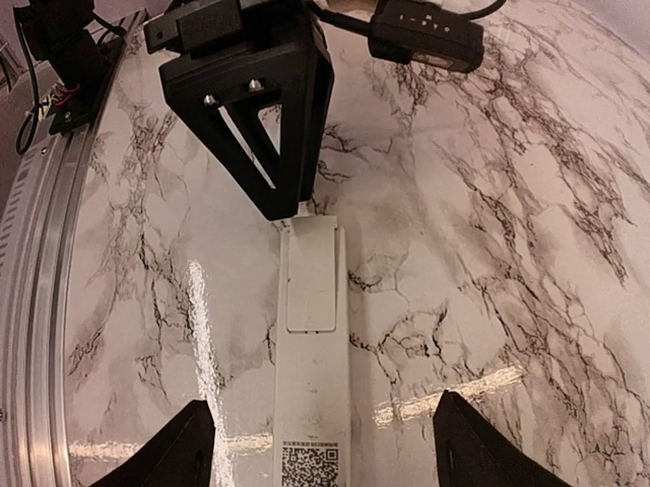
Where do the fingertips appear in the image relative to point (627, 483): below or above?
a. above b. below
a.
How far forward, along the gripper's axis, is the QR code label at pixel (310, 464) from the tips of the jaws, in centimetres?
1.5 cm
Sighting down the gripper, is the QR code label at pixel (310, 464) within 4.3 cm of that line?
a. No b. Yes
a.
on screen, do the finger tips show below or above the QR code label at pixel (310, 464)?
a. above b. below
a.
